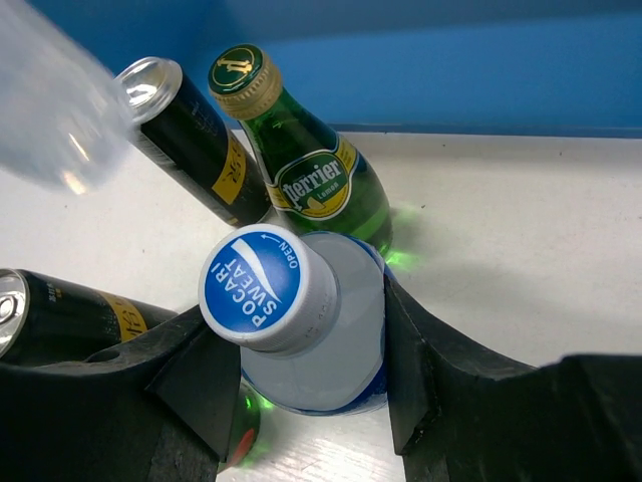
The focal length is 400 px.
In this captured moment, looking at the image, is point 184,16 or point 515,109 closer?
point 515,109

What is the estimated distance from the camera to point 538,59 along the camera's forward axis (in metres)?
0.315

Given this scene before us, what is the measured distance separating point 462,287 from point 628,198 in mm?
125

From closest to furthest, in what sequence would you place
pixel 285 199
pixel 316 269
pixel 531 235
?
pixel 316 269 < pixel 285 199 < pixel 531 235

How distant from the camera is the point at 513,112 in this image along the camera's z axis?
1.003 ft

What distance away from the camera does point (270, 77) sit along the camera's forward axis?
156 millimetres

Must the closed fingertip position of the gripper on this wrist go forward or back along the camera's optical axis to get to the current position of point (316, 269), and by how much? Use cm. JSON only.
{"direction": "back", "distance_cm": 5.7}

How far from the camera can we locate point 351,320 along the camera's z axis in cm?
12.0

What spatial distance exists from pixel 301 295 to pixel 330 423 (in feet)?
0.725

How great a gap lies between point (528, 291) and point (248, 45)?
226 mm

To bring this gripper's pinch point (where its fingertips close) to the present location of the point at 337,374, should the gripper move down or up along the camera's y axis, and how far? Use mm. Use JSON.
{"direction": "down", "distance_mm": 21}

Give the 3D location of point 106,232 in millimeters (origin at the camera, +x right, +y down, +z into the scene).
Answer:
(-237, -7, 417)

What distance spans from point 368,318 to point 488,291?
0.179m

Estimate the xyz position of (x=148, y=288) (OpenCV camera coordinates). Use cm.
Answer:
(-17.0, 4.7, 37.0)

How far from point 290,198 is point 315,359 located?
0.110 metres

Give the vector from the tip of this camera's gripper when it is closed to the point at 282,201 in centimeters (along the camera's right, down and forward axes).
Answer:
(-2.0, -3.9, 6.6)

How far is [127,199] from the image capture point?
0.424 metres

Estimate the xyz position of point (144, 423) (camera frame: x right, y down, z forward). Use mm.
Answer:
(-31, 31, 66)

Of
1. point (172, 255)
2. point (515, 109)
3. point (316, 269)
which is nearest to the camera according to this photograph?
point (316, 269)

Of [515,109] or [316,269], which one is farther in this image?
[515,109]

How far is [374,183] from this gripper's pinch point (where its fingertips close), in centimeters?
11.1

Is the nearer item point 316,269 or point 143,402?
point 143,402

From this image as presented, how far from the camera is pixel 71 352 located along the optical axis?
0.227m

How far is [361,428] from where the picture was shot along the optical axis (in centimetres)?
26.6

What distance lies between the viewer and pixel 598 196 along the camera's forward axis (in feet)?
0.886

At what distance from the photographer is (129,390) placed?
6.1cm

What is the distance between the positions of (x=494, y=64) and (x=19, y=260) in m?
0.536
